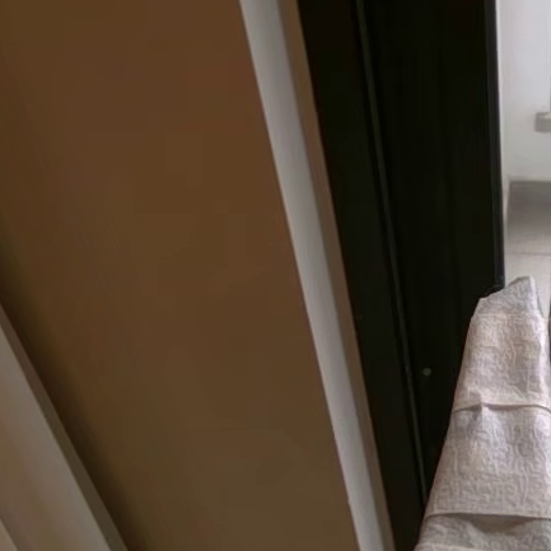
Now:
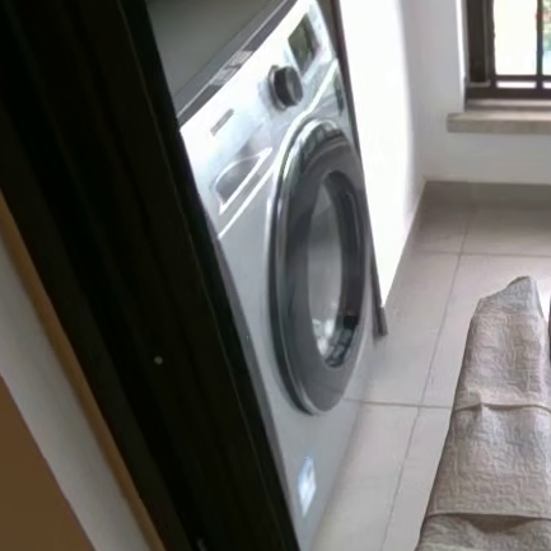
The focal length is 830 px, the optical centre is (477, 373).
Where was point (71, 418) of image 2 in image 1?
[353, 432]
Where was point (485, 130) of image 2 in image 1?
out of view
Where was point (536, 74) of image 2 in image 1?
out of view
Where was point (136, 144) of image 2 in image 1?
[462, 144]
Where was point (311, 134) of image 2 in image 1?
hidden
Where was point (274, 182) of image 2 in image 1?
hidden
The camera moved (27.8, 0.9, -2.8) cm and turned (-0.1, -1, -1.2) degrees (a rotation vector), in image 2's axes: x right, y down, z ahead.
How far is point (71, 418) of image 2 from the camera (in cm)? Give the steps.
In image 1: (353, 432)
Lens distortion: small
With the camera's turn undone = (353, 432) rotated by (0.1, 1, 1.2) degrees = (367, 428)
Parallax in x = 367 - 71 = 296 px
Pixels from centre = 367 - 477 = -110 px
Depth = (focal length · move right - pixels from centre · move ahead) / parallax = (830 · 27.8 - (-110) · (-2.8)) / 296 = (23074 - 308) / 296 = 22766 / 296 = 76.9 cm
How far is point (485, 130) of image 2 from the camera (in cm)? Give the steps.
In image 1: out of view, so can't triangulate
Depth ≈ 209.0 cm
